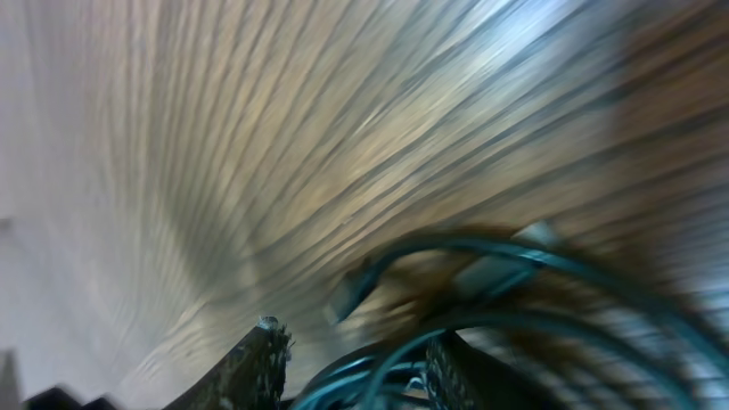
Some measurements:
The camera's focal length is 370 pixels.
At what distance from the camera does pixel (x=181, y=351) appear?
12.5 inches
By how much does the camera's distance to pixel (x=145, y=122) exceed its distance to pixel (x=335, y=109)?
3.1 inches
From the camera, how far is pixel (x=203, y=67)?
5.5 inches
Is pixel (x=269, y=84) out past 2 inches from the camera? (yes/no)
yes
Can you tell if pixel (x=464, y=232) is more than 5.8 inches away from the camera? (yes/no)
no
